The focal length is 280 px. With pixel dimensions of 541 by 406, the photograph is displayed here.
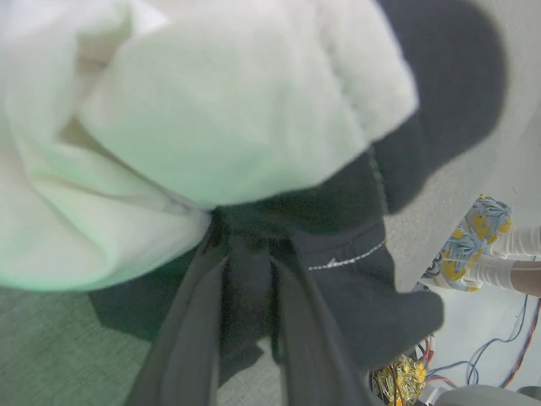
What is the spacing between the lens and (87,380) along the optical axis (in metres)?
0.083

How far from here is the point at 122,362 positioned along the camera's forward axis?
0.089 meters

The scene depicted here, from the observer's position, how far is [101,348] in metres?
0.085

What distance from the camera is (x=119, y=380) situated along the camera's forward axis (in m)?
0.089

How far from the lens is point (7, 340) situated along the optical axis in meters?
0.070

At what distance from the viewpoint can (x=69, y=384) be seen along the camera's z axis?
0.080 m

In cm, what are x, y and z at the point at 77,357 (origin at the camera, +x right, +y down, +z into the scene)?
(-6.1, 4.9, 8.1)

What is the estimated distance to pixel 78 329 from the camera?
80mm

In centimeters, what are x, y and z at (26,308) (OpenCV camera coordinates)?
(-7.1, 3.1, 7.2)

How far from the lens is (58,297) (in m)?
0.077
